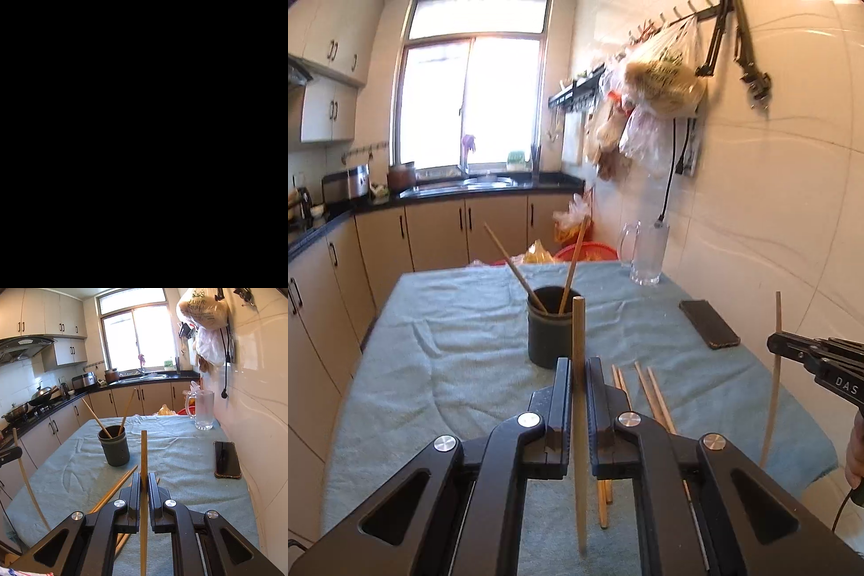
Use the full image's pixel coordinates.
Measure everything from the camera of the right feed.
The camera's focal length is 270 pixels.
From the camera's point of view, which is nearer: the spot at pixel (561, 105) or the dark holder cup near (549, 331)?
the dark holder cup near (549, 331)

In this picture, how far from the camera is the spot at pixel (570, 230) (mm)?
approximately 1438 mm

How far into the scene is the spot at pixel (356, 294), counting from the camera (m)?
approximately 1.217 m

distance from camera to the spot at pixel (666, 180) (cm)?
approximately 84.0 cm

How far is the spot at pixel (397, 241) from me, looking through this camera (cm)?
approximately 136.0 cm

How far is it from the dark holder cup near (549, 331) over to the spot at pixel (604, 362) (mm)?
approximately 117 mm

